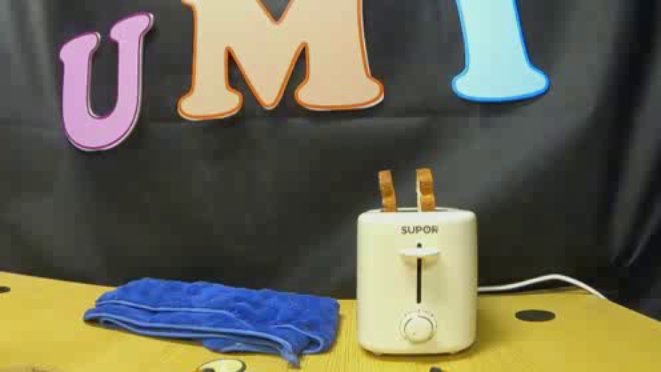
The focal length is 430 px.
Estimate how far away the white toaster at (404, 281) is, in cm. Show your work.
Actual size ≈ 12.5 cm
Endpoints: (357, 281), (476, 281)
Size in pixels = 476 - 357 = 119 px
Distance = focal length · actual size / size in pixels = 430 · 12.5 / 119 = 45.2 cm
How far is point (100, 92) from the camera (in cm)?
83.3
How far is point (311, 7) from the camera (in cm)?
73.3
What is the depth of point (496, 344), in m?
0.443
